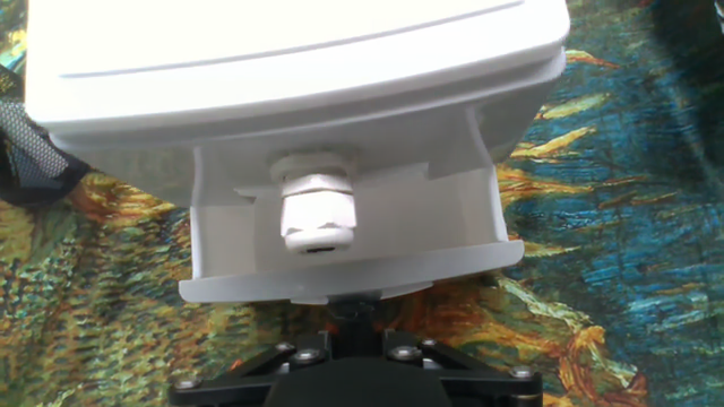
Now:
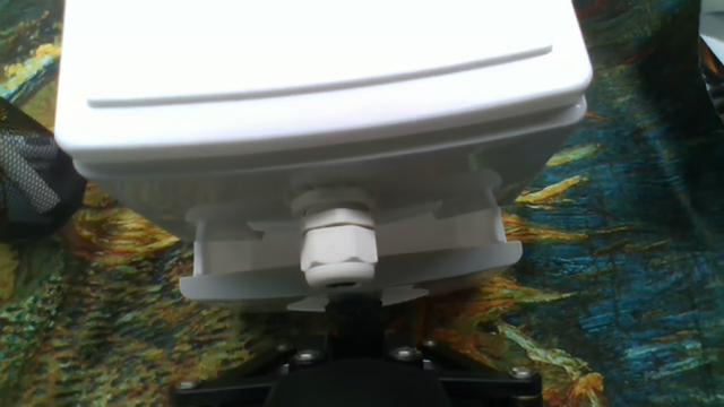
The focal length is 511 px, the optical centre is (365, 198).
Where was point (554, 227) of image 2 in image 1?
[559, 181]
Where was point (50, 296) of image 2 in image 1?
[65, 258]
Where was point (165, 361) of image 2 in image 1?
[176, 318]
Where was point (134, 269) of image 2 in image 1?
[141, 231]
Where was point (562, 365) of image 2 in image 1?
[563, 318]
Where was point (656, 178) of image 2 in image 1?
[668, 127]
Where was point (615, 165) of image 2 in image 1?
[625, 115]
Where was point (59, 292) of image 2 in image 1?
[73, 253]
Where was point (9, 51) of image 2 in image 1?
[11, 18]
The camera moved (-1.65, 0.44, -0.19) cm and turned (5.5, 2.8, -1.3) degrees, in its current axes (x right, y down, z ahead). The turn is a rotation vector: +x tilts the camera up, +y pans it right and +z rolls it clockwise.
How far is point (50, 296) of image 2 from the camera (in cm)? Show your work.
Match in image 1: (65, 258)
Lens distortion: small
With the camera's turn undone = (65, 258) rotated by (-5.5, -2.8, 1.3) degrees = (23, 304)
Shift in x = 23 - 50 = -27 px
Pixels from centre = 23 - 365 = -342 px
Depth = (focal length × move right - pixels from centre × move ahead) / shift = (511 × (-1.65) - (-342) × (-0.19)) / (-27) = (-843.15 - 64.98) / (-27) = -908.13 / (-27) = 33.6 cm
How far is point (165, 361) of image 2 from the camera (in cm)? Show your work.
Match in image 1: (176, 318)
Lens distortion: small
With the camera's turn undone = (176, 318) rotated by (-5.5, -2.8, 1.3) degrees = (138, 369)
Shift in x = 138 - 165 = -27 px
Pixels from centre = 138 - 365 = -227 px
Depth = (focal length × move right - pixels from centre × move ahead) / shift = (511 × (-1.65) - (-227) × (-0.19)) / (-27) = (-843.15 - 43.13) / (-27) = -886.28 / (-27) = 32.8 cm
